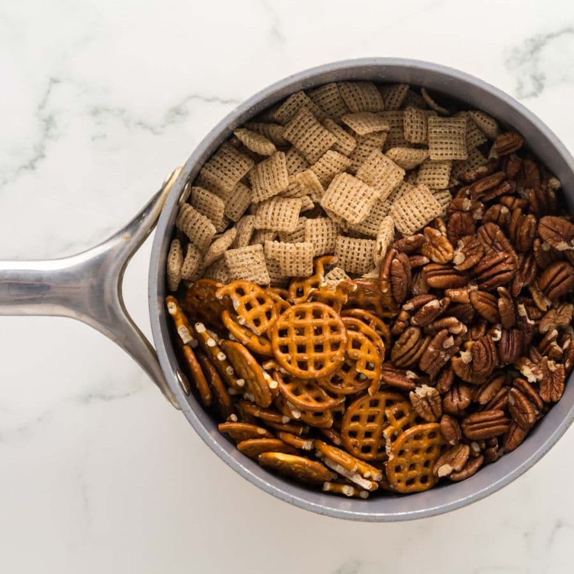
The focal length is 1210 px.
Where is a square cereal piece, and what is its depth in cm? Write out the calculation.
Position in the image: (349, 198)
Opposite edges: (324, 191), (371, 204)
Span in pixels = √((371 − 324)² + (204 − 191)²) = 49 px
Real span ≈ 2.2 cm
Depth = focal length × real span / span in pixels = 1210 × 2.2 / 49 = 54.3 cm
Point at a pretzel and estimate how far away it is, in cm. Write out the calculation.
Position in the image: (309, 340)
Opposite edges: (299, 303), (318, 376)
Span in pixels = √((318 − 299)² + (376 − 303)²) = 75 px
Real span ≈ 3.3 cm
Depth = focal length × real span / span in pixels = 1210 × 3.3 / 75 = 53.2 cm
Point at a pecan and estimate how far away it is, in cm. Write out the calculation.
Position in the image: (400, 277)
Opposite edges: (399, 302), (400, 253)
Span in pixels = √((400 − 399)² + (302 − 253)²) = 49 px
Real span ≈ 2.2 cm
Depth = focal length × real span / span in pixels = 1210 × 2.2 / 49 = 54.3 cm
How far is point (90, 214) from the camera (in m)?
0.59
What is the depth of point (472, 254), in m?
0.54
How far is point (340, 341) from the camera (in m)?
0.52
